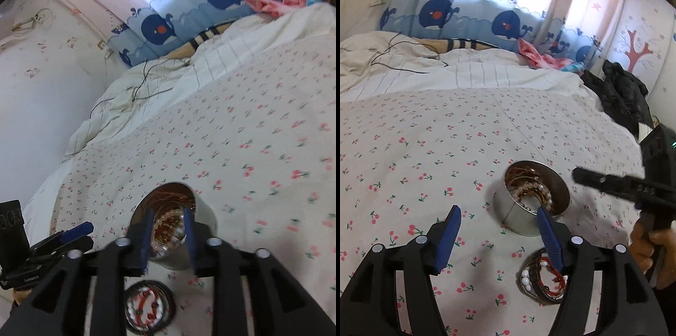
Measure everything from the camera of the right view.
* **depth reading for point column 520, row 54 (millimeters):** 854
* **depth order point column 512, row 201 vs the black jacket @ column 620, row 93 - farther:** black jacket @ column 620, row 93
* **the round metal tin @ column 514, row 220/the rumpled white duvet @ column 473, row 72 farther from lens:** rumpled white duvet
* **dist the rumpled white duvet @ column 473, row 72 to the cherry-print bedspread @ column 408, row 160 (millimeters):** 481
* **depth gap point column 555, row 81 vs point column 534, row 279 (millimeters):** 582
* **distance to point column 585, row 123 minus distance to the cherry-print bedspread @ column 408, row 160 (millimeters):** 288
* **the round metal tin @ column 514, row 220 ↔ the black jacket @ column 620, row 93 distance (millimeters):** 995
